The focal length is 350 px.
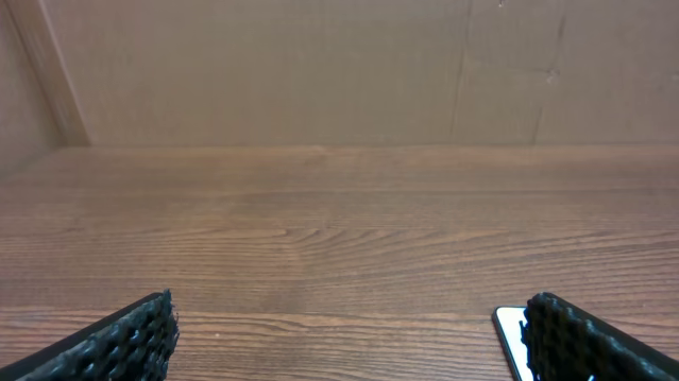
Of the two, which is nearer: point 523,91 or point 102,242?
point 102,242

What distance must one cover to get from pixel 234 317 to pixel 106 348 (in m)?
0.25

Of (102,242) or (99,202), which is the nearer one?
(102,242)

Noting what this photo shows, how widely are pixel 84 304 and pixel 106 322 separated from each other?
31.7 centimetres

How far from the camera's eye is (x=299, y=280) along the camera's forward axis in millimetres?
336

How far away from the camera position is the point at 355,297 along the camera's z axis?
31.6 centimetres

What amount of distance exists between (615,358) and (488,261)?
1.007 feet

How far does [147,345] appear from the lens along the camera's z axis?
80 mm

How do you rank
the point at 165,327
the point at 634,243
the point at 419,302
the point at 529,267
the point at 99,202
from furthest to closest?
the point at 99,202, the point at 634,243, the point at 529,267, the point at 419,302, the point at 165,327

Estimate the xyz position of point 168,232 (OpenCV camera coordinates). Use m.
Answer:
(-0.203, 0.050, 0.408)

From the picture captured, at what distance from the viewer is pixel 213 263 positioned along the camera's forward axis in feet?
1.18

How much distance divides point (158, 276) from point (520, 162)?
521 millimetres

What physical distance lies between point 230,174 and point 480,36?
0.44m

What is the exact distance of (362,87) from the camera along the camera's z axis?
22.53 inches

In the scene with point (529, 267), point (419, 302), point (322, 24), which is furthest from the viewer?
point (322, 24)

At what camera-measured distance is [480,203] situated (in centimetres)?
44.4

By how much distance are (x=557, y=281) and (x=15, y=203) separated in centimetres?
67.8

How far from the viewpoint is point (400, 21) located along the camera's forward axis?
523mm

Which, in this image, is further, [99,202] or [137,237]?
[99,202]

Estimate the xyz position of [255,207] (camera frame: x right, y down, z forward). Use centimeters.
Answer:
(-10.9, 2.2, 45.1)

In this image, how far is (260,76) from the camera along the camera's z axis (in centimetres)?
57.2

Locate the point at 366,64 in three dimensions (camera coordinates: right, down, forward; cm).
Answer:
(4.3, -20.3, 55.5)

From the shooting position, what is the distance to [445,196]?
18.09 inches
